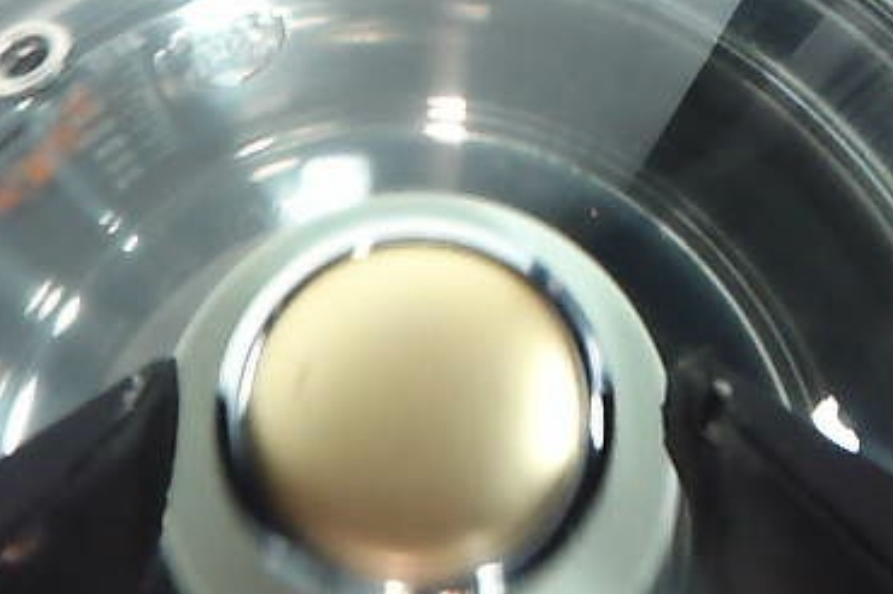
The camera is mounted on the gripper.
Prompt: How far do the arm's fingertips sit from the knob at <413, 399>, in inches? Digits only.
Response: 0.3

